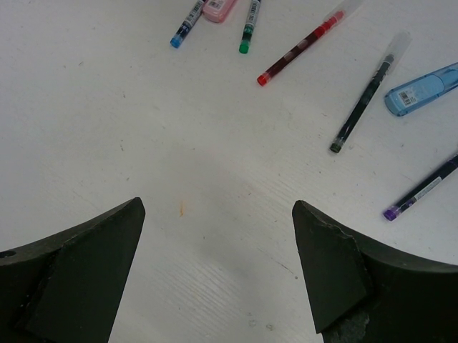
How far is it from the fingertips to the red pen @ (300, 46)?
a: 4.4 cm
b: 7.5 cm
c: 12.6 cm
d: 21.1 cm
d: 21.1 cm
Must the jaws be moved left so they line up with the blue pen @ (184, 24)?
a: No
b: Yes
b: Yes
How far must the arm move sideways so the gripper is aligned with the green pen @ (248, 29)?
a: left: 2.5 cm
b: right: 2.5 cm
b: right: 2.5 cm
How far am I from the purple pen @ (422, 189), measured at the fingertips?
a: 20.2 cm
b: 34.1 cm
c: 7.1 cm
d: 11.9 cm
a: 20.2 cm
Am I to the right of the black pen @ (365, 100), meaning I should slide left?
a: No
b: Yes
a: No
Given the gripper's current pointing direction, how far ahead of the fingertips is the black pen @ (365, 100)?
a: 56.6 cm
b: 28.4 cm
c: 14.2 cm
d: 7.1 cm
c: 14.2 cm
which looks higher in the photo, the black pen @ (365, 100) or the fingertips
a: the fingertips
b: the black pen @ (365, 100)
b: the black pen @ (365, 100)
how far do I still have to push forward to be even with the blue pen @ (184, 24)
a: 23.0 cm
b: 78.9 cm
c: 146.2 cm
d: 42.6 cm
a: 23.0 cm
